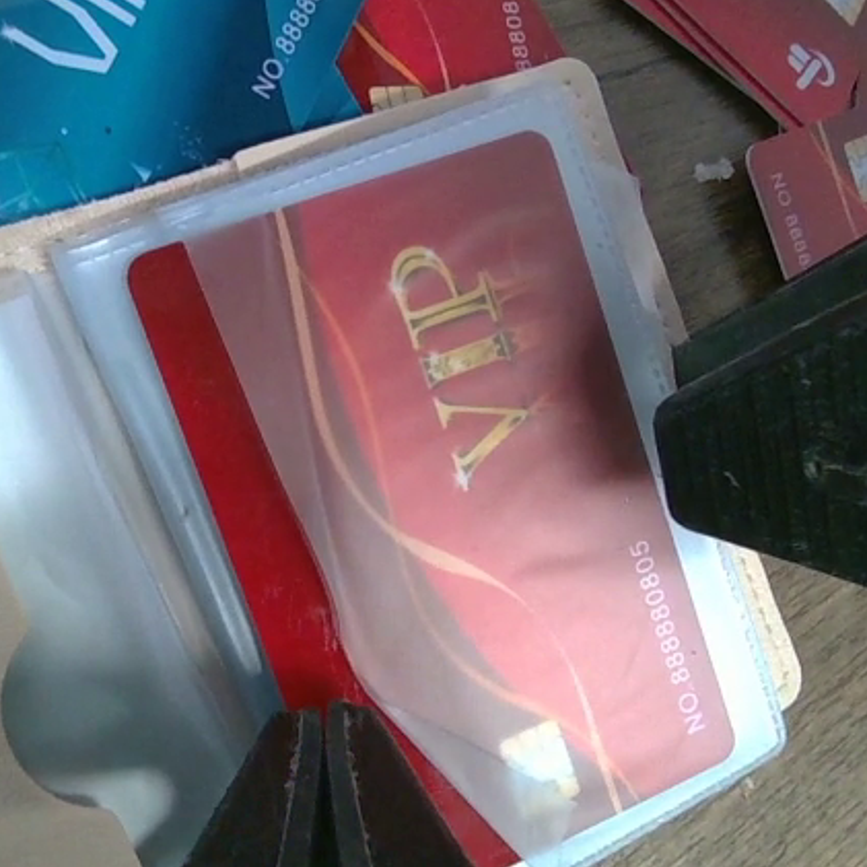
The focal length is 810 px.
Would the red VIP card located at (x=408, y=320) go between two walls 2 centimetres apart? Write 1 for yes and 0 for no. 0
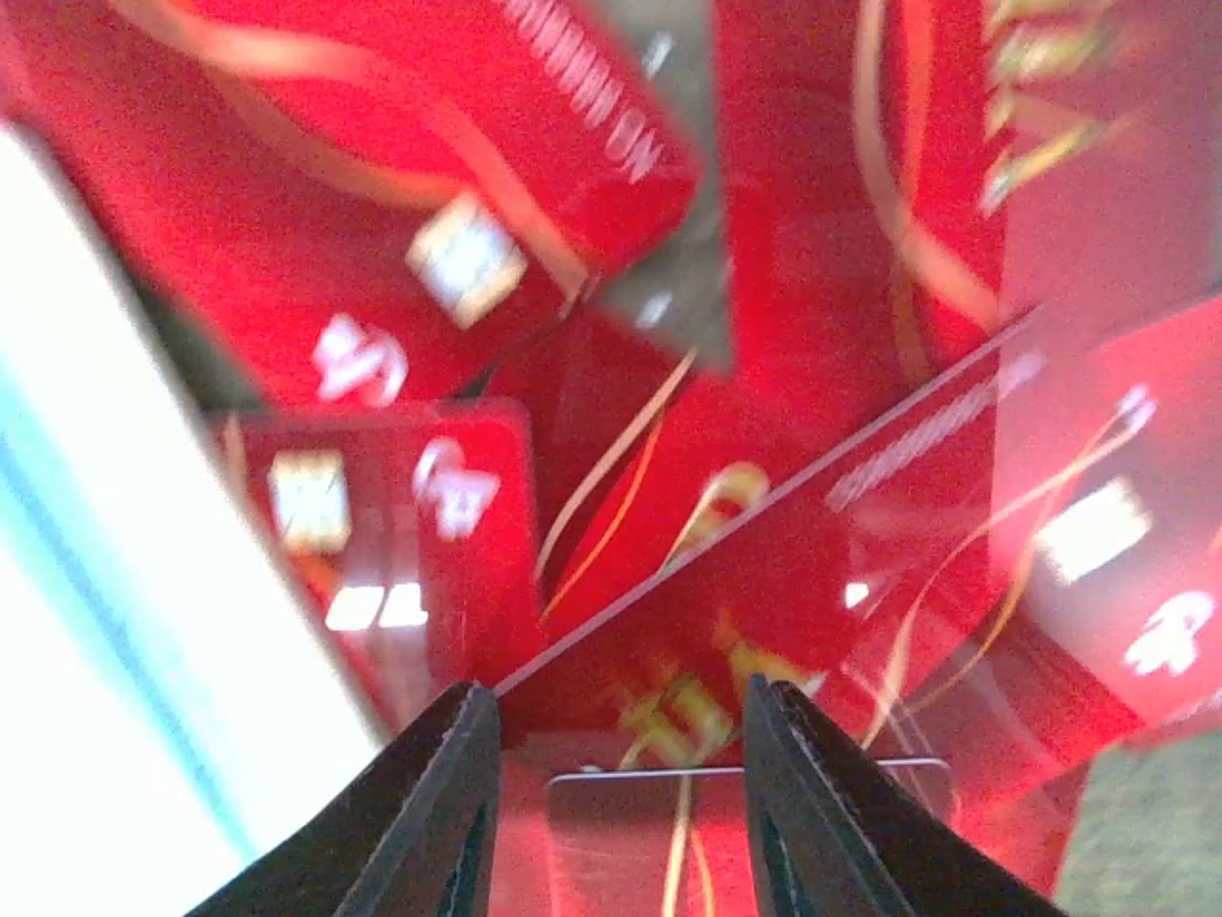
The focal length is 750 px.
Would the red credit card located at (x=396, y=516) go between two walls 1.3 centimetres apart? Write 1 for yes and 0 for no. 0
